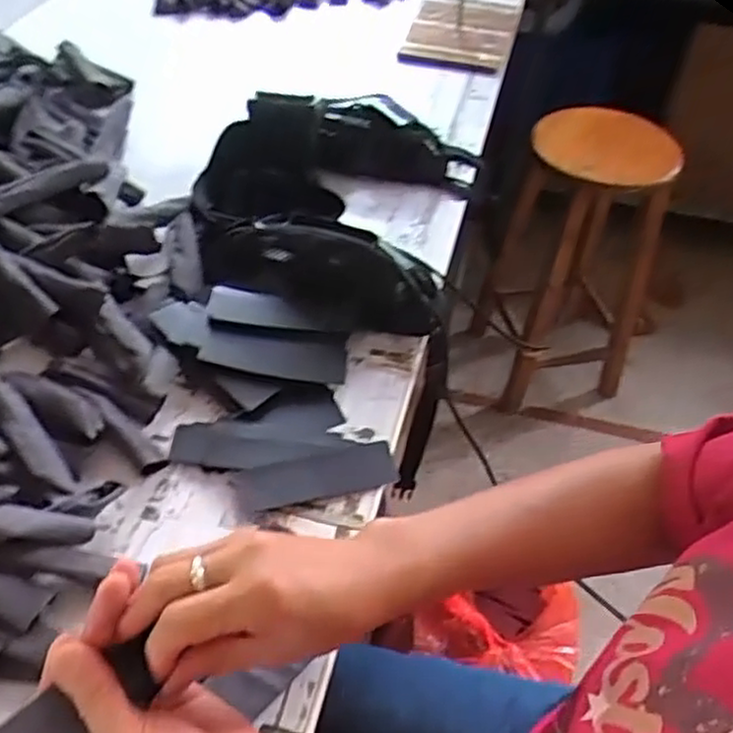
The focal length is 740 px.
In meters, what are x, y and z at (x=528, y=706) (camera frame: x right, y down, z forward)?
(0.148, 0.310, 0.674)

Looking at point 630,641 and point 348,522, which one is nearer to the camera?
point 630,641

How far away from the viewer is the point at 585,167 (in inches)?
52.46

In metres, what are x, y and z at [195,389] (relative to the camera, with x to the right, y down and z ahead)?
(-0.175, 0.024, 0.755)

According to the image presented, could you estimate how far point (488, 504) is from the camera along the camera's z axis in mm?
457

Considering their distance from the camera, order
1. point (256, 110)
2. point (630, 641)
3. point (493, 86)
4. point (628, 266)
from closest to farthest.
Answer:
point (630, 641), point (256, 110), point (493, 86), point (628, 266)

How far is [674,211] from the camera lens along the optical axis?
6.328 ft

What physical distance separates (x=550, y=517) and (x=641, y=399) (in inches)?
66.81

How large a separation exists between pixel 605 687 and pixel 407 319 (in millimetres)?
499

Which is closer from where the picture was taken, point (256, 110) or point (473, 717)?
point (473, 717)

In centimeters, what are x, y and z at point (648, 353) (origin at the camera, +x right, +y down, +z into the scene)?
(76.7, -3.6, 200.7)

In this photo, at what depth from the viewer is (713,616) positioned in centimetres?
33.7

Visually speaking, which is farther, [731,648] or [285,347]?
[285,347]

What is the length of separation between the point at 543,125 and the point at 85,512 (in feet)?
3.73

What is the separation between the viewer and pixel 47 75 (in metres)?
1.13

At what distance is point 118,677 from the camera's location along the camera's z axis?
1.201 feet

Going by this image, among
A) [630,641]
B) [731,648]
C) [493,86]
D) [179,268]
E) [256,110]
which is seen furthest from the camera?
[493,86]

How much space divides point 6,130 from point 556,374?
120.6 cm

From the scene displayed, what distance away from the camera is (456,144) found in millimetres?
1104

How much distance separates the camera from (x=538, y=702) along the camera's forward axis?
2.200 ft

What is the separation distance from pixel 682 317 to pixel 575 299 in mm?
335

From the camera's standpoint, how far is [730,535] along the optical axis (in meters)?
0.36

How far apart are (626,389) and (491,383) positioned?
46.0cm
